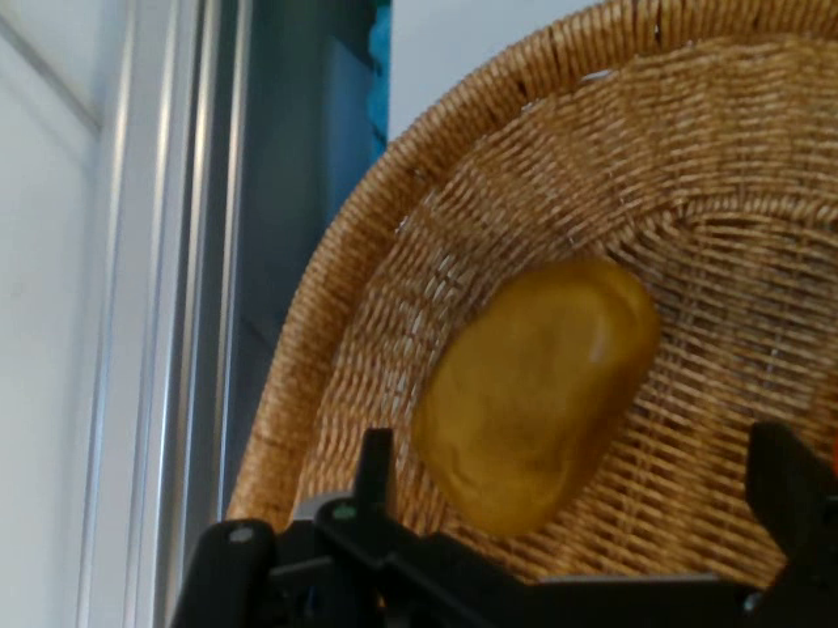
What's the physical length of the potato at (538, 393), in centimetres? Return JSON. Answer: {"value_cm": 8.7}
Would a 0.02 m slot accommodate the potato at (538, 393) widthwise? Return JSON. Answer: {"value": false}
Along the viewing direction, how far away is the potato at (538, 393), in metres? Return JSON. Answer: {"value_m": 0.226}
